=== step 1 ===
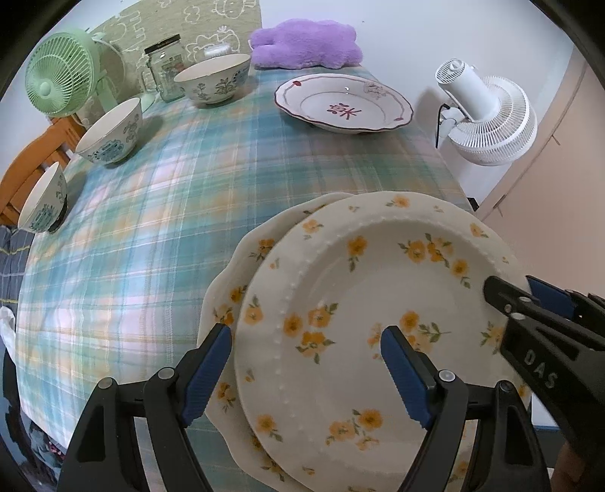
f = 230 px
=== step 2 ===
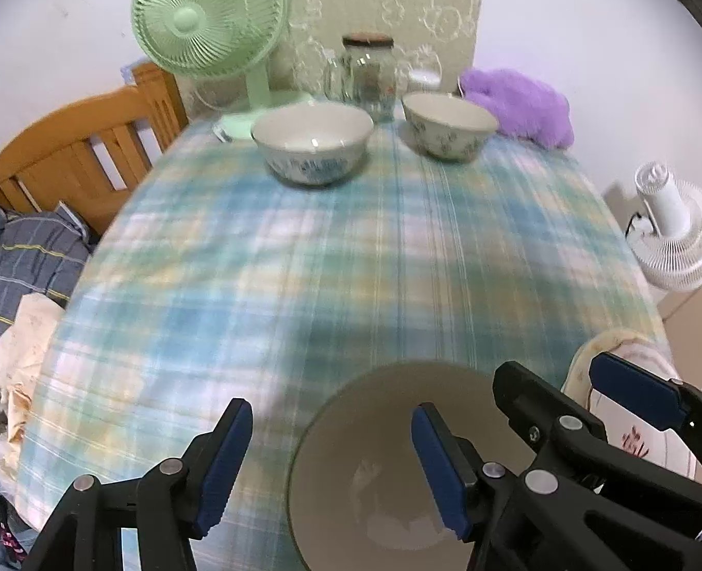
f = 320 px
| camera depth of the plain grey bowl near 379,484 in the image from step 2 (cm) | 12 |
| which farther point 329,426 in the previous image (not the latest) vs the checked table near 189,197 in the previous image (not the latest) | checked table near 189,197 in the previous image (not the latest) |
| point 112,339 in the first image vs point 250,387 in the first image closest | point 250,387 in the first image |
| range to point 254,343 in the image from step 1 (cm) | 12 |
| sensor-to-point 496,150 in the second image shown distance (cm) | 42 |
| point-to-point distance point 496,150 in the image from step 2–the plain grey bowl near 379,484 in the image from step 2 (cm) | 47 |
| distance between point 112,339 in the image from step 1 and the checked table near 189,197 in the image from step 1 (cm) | 16 |
